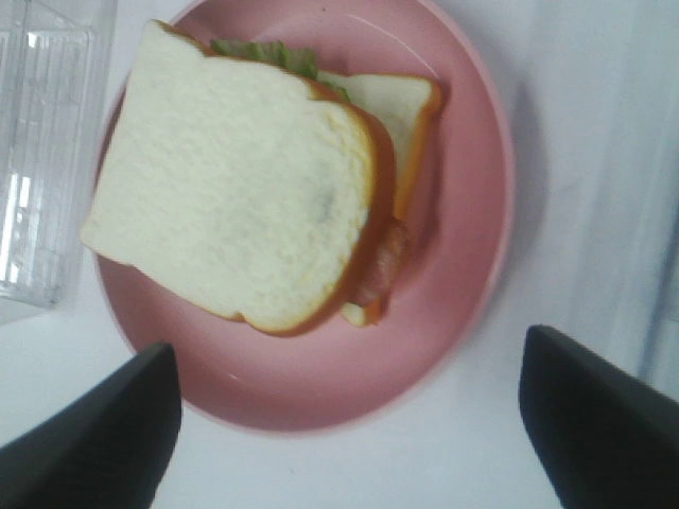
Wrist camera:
Question: Taking depth into account, what's the distance between the plate @ (326, 376) and the sandwich @ (258, 174)?
a. 5.9 centimetres b. 10.3 centimetres c. 3.4 centimetres
Answer: b

Question: Do you know how wide the sandwich @ (258, 174) is?
a. 27.1 centimetres b. 13.5 centimetres c. 9.5 centimetres d. 19.1 centimetres
Answer: b

Question: Please report the distance between the lens and the plate.
a. 6.8 centimetres b. 13.1 centimetres c. 25.2 centimetres
Answer: c

